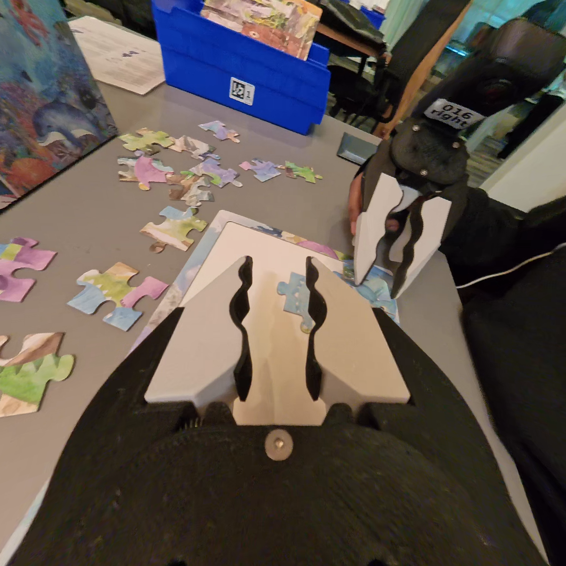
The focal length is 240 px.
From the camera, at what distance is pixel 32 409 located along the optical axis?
0.129 metres

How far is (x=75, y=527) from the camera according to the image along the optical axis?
40 mm

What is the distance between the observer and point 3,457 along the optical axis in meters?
0.117

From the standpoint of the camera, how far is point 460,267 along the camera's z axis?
353 millimetres

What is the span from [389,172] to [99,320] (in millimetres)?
262

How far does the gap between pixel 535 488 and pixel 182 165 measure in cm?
44.9

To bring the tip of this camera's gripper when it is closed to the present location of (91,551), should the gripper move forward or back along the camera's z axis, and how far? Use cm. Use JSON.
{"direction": "back", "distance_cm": 11.5}

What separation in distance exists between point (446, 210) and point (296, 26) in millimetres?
558

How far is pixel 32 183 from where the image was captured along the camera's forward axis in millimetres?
209

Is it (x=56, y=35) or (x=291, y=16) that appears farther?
(x=291, y=16)

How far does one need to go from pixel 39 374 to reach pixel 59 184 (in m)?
0.183

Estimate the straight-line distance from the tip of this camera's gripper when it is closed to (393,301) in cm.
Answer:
16.7

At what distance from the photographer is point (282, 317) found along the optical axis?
0.209 meters

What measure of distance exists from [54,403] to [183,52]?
19.86 inches

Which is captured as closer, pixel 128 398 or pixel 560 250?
pixel 128 398

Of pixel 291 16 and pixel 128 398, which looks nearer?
pixel 128 398

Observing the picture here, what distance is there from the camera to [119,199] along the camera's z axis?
23.5cm

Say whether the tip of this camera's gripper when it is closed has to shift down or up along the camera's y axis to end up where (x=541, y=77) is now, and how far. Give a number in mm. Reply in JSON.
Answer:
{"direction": "up", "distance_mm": 105}

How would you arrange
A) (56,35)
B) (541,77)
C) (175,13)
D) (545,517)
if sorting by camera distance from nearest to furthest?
(541,77), (545,517), (56,35), (175,13)

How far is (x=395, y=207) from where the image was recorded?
212 mm

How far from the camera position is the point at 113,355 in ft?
0.512

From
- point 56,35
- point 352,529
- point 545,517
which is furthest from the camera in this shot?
point 56,35

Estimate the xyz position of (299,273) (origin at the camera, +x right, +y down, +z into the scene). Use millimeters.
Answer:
(18, -10, 245)

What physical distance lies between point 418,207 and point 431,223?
0.74 inches

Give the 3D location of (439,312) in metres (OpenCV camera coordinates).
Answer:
(0.180, 0.034, 0.272)

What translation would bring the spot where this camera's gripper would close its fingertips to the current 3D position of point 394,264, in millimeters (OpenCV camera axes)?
(142, -9, 150)

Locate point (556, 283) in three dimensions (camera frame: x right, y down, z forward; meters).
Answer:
(0.258, 0.001, 0.225)
